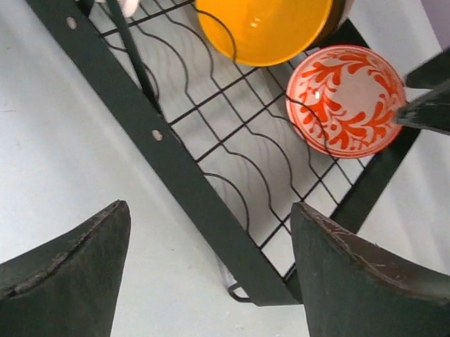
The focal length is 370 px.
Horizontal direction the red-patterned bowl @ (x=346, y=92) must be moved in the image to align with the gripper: left.
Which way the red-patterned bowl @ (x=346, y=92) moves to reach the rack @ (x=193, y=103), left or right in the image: left.
